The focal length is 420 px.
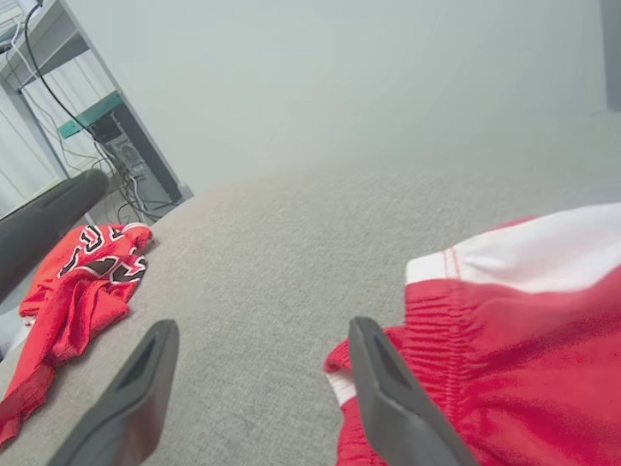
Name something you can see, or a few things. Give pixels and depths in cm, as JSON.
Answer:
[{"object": "garment", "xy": [609, 363], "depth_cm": 11.0}]

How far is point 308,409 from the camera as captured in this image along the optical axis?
18.8cm

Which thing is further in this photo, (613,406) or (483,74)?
(483,74)

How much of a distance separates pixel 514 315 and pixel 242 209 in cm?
35.3

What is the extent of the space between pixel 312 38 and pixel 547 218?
65.3cm

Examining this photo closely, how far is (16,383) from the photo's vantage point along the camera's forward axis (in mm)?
288

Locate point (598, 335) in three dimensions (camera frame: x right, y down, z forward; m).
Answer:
(0.076, 0.028, 0.118)

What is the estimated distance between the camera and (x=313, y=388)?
0.644ft

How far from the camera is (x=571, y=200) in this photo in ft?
0.792

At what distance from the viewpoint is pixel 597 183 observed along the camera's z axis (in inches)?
9.72

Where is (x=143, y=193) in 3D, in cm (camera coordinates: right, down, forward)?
(-73.3, -17.7, 181.7)

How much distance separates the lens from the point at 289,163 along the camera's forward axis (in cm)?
91.5

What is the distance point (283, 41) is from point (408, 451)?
770 mm

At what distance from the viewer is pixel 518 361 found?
126 millimetres

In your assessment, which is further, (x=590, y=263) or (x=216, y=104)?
(x=216, y=104)

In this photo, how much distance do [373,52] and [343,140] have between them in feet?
0.535

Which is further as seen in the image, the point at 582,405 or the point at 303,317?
the point at 303,317

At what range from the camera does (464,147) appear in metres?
0.361
